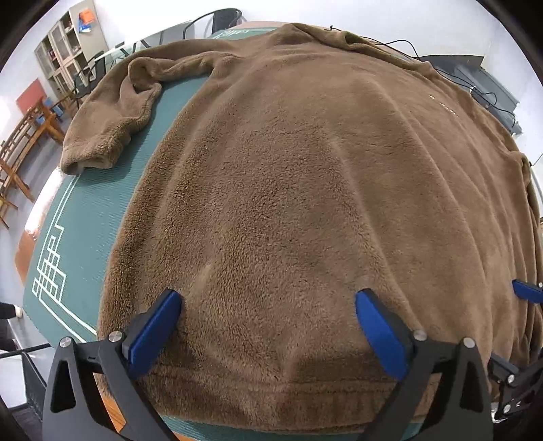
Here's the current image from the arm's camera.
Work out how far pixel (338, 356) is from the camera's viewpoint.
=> ~9.4 centimetres
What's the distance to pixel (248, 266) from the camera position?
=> ~11.4 centimetres
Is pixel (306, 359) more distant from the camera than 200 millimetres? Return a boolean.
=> false
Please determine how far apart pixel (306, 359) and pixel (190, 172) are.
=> ~14.0 centimetres
